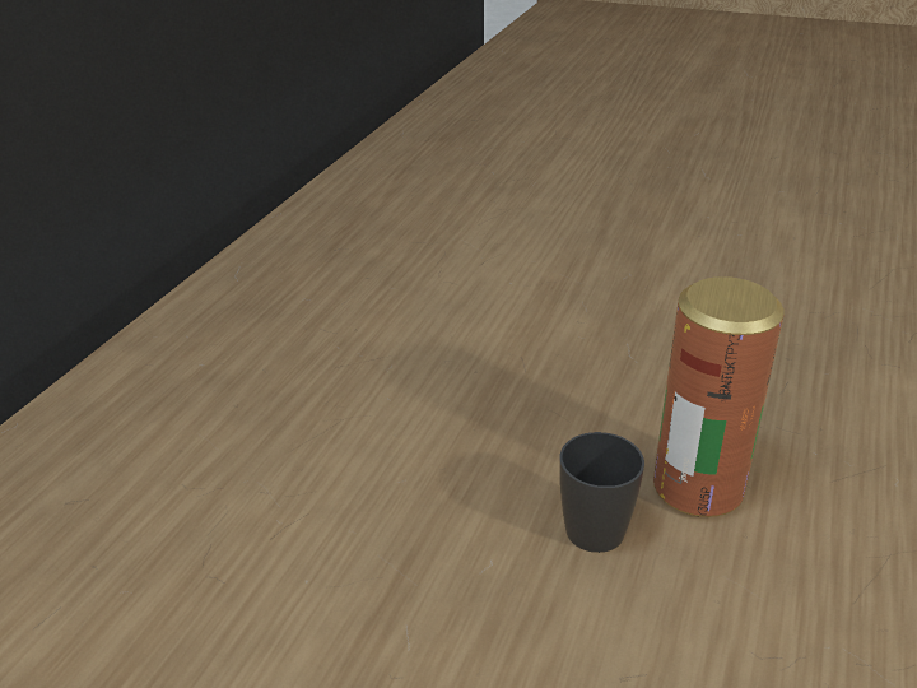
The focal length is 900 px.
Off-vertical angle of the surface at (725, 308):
90°
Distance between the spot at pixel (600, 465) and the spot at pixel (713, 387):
83 mm
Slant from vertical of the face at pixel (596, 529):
8°
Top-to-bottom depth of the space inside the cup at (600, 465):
48 mm
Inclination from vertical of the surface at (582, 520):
7°
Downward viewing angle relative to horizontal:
34°
